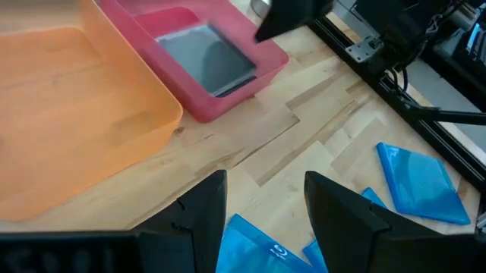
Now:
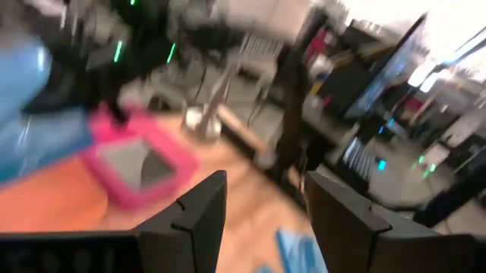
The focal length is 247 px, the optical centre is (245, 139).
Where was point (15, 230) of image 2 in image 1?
[85, 146]
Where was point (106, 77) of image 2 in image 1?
moved
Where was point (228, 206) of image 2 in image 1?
[318, 113]
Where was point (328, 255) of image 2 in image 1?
on the gripper
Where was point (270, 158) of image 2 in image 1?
[367, 50]
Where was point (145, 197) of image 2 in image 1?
[222, 104]
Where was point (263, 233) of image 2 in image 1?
[361, 147]
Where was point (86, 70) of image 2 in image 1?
moved
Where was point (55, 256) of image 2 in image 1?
on the gripper
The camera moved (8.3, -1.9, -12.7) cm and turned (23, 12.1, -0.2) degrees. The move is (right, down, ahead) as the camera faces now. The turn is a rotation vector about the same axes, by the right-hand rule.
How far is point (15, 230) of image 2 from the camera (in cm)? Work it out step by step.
In image 1: (85, 146)
Lens distortion: small
With the camera's turn undone = (85, 146) rotated by (-23, -12.1, 0.2) degrees = (-28, 265)
Parallax in x = -28 - 15 = -43 px
Pixels from centre = -28 - 245 = -273 px
Depth = (focal length * move right - pixels from centre * move ahead) / parallax = (247 * 8.3 - (-273) * (-12.7)) / (-43) = (2050.1 - 3467.1) / (-43) = -1417 / (-43) = 33.0 cm
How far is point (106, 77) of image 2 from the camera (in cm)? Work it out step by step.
In image 1: it moved, so can't triangulate
Depth ≈ 30.3 cm
